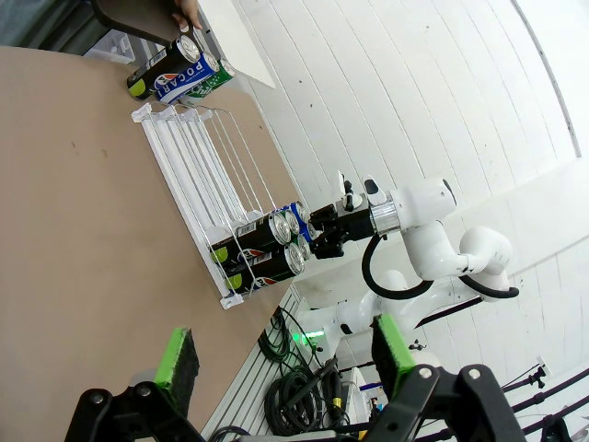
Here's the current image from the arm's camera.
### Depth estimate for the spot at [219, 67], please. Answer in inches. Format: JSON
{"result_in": 24.0}

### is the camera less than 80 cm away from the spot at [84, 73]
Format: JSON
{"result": true}

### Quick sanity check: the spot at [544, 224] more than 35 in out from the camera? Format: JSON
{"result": true}

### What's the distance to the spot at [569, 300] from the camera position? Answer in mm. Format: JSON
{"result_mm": 2029}

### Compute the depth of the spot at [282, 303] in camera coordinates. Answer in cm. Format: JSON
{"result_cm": 109.2}

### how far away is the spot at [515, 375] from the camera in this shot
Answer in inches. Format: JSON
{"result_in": 92.8}

